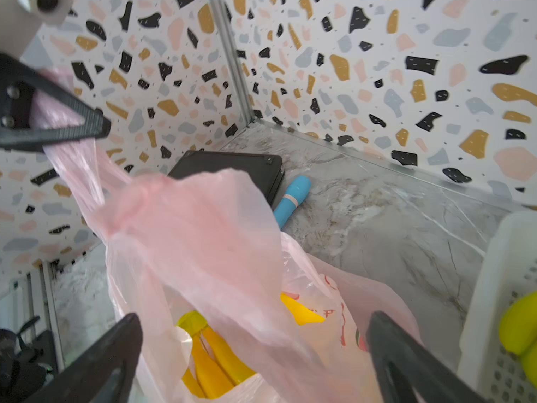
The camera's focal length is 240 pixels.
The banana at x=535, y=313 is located 377 mm from the end effector's fingertips.
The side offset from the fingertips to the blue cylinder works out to 79 mm right.
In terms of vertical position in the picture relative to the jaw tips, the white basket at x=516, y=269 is further up.
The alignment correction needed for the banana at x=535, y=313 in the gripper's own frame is 321 mm right and 154 mm down.
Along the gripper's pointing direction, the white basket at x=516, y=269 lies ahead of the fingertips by 179 mm.
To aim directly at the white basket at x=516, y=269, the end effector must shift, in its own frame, down.
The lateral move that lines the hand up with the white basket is 346 mm right.
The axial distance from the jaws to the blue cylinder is 385 mm.
